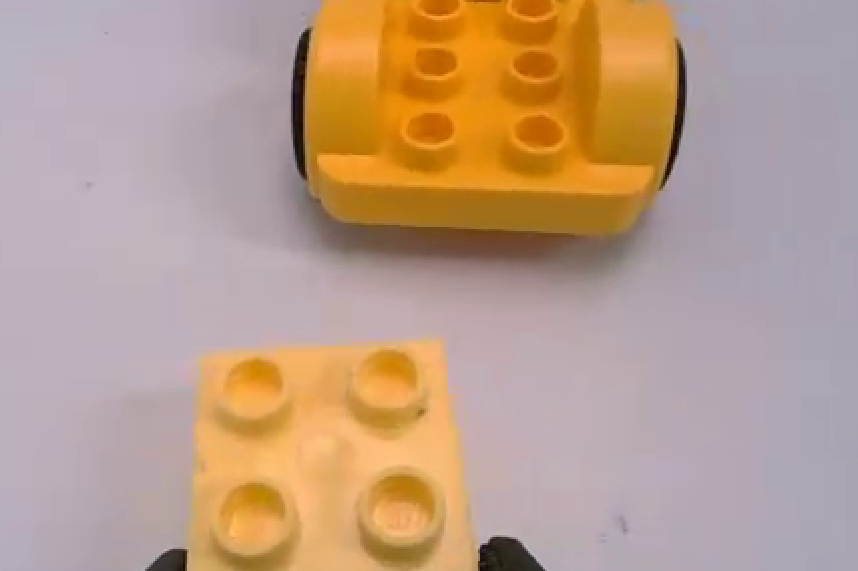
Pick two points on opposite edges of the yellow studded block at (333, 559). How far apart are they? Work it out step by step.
Actual size: about 3.1 cm
Edges: (190, 559), (474, 559)
Apparent size = 474 - 190 = 284 px
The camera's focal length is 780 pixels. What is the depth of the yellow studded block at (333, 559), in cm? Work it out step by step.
Distance from the camera = focal length * actual size / apparent size = 780 * 3.1 / 284 = 8.5 cm
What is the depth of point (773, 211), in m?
0.136
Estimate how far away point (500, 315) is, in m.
0.127
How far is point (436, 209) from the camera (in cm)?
12.0
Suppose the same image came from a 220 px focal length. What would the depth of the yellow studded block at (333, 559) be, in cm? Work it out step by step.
Distance from the camera = focal length * actual size / apparent size = 220 * 3.1 / 284 = 2.4 cm
